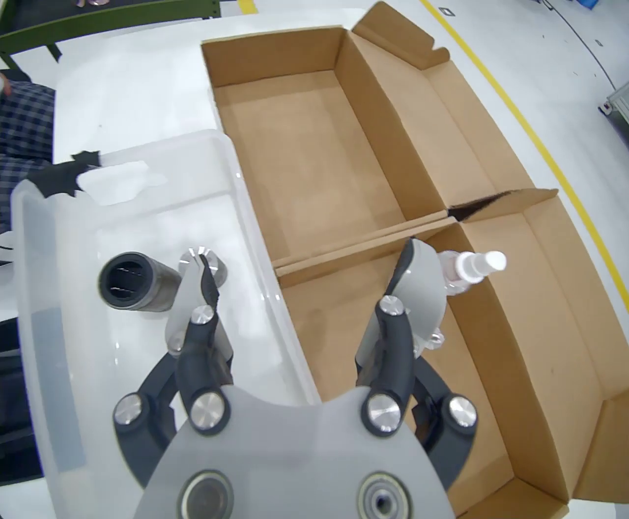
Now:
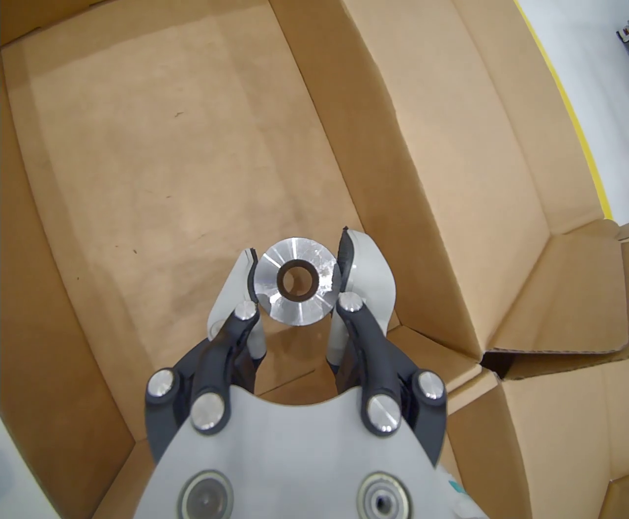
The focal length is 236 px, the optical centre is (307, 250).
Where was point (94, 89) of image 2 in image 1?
[263, 113]
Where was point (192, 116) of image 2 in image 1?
[307, 129]
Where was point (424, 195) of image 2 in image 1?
[414, 150]
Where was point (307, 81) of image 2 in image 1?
[359, 119]
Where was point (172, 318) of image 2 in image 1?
[293, 211]
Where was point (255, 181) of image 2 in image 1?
[335, 157]
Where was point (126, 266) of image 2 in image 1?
[274, 186]
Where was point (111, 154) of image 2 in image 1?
[270, 140]
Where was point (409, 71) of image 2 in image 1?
[406, 111]
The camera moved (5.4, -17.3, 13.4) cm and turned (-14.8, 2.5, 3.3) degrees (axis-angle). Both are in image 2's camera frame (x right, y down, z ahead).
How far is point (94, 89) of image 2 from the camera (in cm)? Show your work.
In image 1: (263, 113)
Lens distortion: too large to triangulate
Depth ≈ 15.1 cm
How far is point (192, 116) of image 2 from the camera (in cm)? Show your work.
In image 1: (307, 129)
Lens distortion: small
Corrected for the turn = (307, 129) rotated by (14.8, -2.5, -3.3) degrees = (285, 38)
Parallax in x = 285 - 192 = 93 px
Pixels from centre = 285 - 307 = -22 px
Depth = (focal length * move right - pixels from centre * move ahead) / parallax = (236 * 5.4 - (-22) * 13.4) / 93 = (1274.4 - (-294.8)) / 93 = 1569.2 / 93 = 16.9 cm
